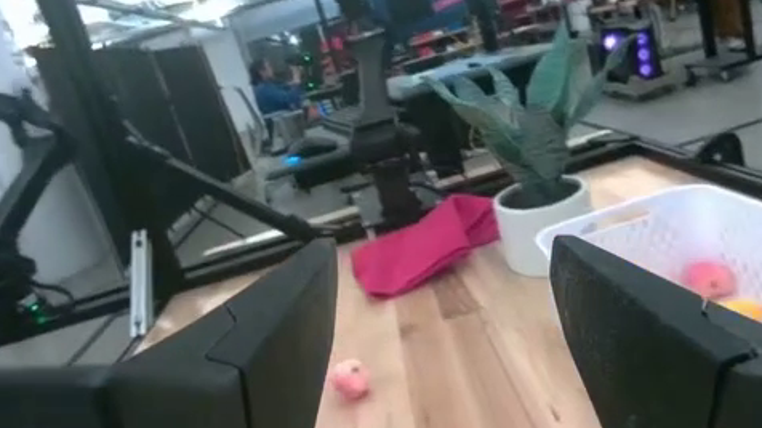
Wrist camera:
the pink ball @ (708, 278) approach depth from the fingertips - 26 centimeters
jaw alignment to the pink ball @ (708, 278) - right 24 centimeters and down 17 centimeters
